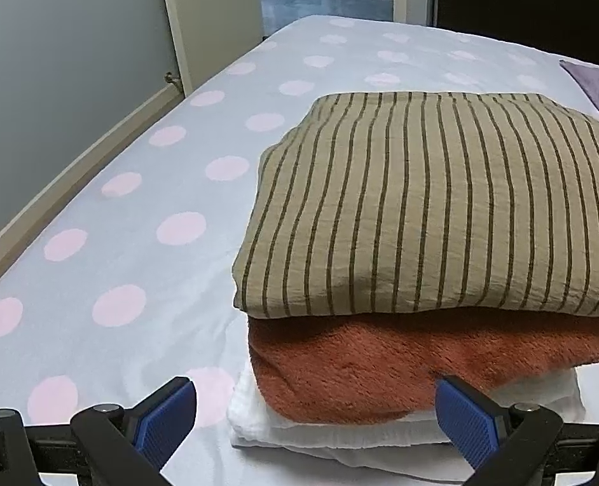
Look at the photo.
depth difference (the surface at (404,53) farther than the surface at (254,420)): 68 centimetres
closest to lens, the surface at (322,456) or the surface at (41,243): The surface at (322,456)
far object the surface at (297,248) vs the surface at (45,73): The surface at (45,73)
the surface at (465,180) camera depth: 23 centimetres
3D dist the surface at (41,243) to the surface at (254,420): 47 centimetres
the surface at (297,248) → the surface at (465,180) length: 9 centimetres
